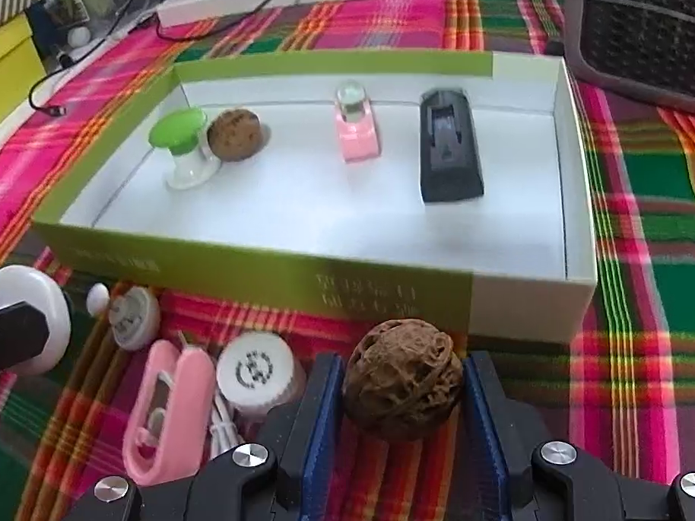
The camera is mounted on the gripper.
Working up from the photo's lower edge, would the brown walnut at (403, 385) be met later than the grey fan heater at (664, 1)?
no
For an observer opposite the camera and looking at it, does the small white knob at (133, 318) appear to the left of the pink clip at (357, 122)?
no
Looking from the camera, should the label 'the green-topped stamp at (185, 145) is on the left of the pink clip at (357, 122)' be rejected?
no
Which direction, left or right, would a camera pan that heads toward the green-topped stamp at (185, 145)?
left
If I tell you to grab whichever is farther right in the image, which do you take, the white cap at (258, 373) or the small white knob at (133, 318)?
the white cap
